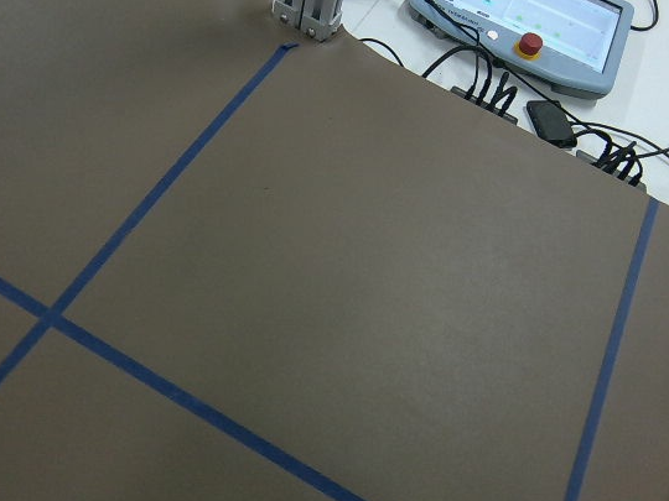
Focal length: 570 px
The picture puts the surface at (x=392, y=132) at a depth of 21.9 inches.
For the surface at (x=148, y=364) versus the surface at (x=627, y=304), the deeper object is the surface at (x=627, y=304).
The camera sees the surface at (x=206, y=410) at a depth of 15.9 inches.
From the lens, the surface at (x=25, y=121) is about 19.1 inches away.
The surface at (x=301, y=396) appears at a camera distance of 16.6 inches.
